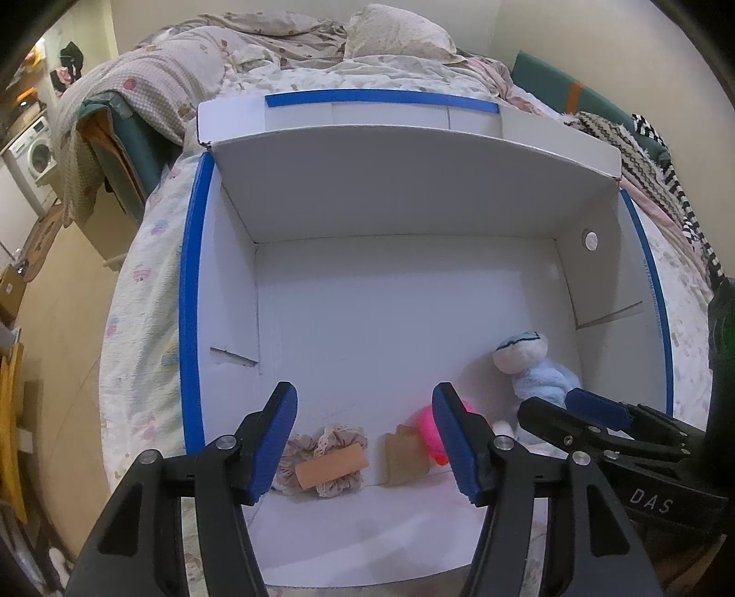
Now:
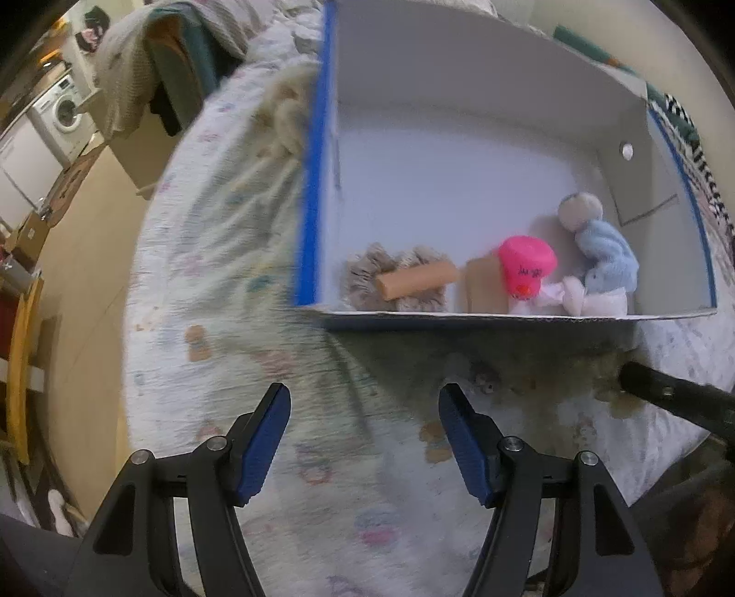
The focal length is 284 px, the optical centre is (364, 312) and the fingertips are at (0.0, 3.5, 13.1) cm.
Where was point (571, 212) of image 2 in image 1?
[507, 363]
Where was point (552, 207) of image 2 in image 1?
[491, 341]
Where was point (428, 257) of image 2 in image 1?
[345, 436]
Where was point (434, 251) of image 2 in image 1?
[350, 429]
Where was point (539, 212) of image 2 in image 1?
[473, 354]
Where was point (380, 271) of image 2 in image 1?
[300, 453]
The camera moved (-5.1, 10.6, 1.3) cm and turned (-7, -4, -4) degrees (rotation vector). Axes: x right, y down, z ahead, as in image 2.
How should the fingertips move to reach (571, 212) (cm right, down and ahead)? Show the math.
Match in image 1: (507, 363)
Lens distortion: too large to triangulate
Depth by eye: about 18.0 cm
Right of the camera: about 17.4 cm
Down from the camera: about -8.4 cm
Offset = (right, down, depth) - fingertips = (17.4, -8.4, 18.0) - (0.0, 3.5, 13.1) = (17.4, -11.9, 4.9) cm
Is that point where the fingertips would close? no
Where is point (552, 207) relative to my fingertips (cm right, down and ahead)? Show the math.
Match in image 1: (491, 341)
Lens distortion: too large to triangulate
Depth by eye: about 21.3 cm
Right of the camera: about 17.9 cm
Down from the camera: about -10.0 cm
Offset = (right, down, depth) - fingertips = (17.9, -10.0, 21.3) - (0.0, 3.5, 13.1) = (17.9, -13.5, 8.2) cm
Is that point where the fingertips would close? no
